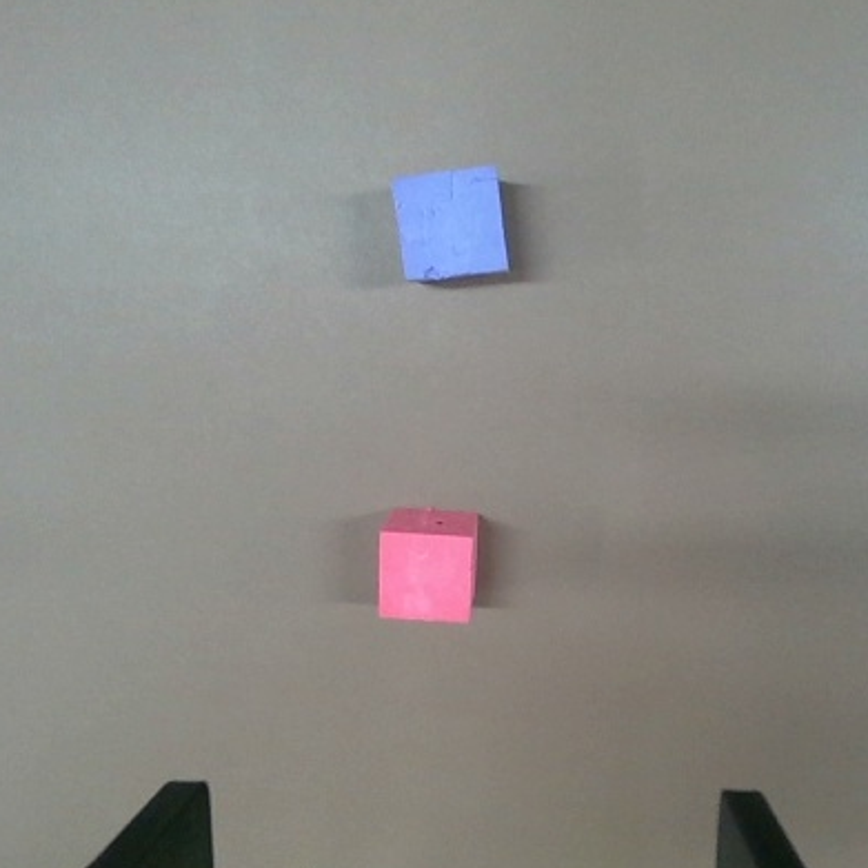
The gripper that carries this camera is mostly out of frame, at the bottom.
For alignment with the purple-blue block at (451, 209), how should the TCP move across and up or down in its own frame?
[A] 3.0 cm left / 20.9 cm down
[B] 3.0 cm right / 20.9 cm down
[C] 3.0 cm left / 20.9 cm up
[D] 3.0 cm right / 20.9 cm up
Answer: C
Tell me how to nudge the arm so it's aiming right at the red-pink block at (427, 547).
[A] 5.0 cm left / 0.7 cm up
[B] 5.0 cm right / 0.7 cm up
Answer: A
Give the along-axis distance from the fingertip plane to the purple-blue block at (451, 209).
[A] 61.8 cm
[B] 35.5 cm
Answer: B
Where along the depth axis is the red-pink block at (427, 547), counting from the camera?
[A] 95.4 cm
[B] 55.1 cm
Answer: B
